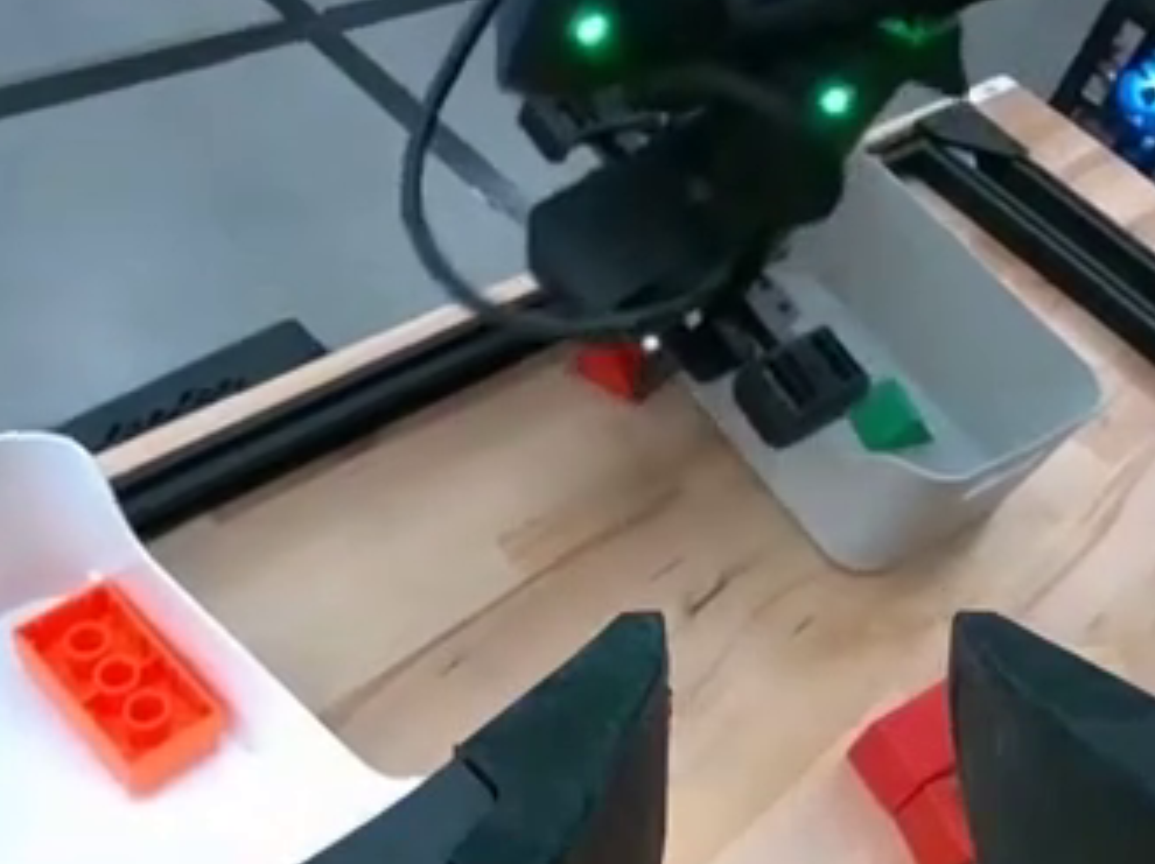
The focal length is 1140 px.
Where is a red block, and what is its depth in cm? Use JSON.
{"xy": [904, 746], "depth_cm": 43.8}
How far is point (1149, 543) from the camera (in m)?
0.59
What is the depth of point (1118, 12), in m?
2.04
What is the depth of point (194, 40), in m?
2.01
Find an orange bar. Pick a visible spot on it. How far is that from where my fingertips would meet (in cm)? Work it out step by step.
Where the fingertips would meet: pixel (805, 670), depth ≈ 11.0 cm
Orange bar: pixel (124, 687), depth ≈ 35.9 cm
Forward = object depth - fingertip depth = 35.9 - 11.0 = 24.9 cm
Right of the fingertips ≈ -19.4 cm
Down from the fingertips ≈ 5.0 cm
Distance = √(forward² + right² + down²) = √(24.9² + (-19.4)² + 5.0²) = 32.0 cm
